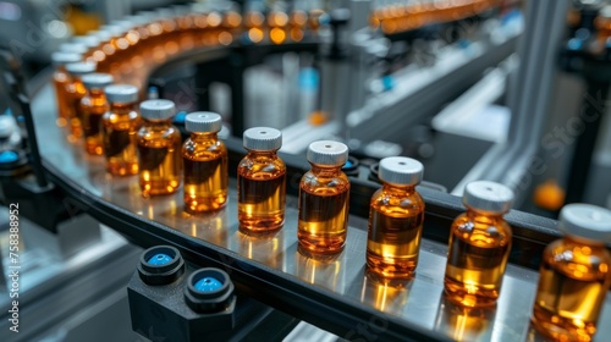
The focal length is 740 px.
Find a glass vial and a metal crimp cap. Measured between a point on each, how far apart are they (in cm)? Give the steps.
Glass vial: at (479, 246), depth: about 30.1 cm
Metal crimp cap: at (488, 197), depth: about 29.2 cm
Offset in the image plane: about 2.0 cm
Depth offset = 30.1 - 29.2 = 0.9 cm
Total distance = sqrt(offset in the image plane^2 + depth offset^2) = sqrt(2.0^2 + 0.9^2) = 2.2 cm
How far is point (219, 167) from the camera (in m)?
0.374
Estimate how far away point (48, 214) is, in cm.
42.1
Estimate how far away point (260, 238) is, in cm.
35.6
